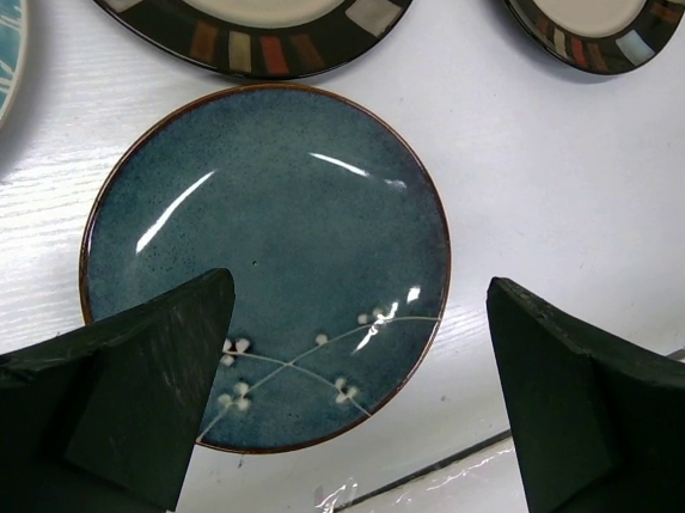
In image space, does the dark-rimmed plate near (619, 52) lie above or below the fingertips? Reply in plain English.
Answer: In the frame, the dark-rimmed plate near (619, 52) is above the fingertips.
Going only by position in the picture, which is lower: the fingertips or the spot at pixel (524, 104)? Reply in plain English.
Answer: The fingertips are lower in the picture.
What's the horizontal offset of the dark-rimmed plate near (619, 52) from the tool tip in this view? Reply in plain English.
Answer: Something like 0.198 meters right.
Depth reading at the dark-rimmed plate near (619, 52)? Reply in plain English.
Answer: The dark-rimmed plate near (619, 52) sits about 0.372 meters away.
